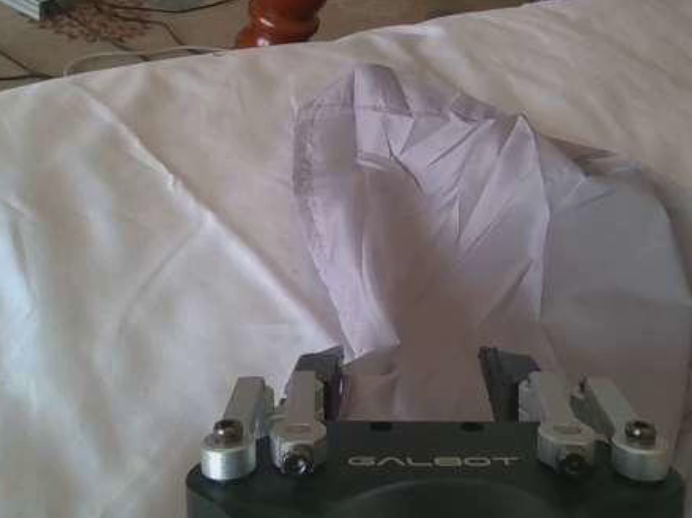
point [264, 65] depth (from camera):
15.6 inches
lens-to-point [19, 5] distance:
56.3 inches
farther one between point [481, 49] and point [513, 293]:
Point [481, 49]
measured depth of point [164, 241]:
10.6 inches
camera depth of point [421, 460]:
5.1 inches
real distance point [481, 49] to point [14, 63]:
45.5 inches
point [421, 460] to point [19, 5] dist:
64.4 inches
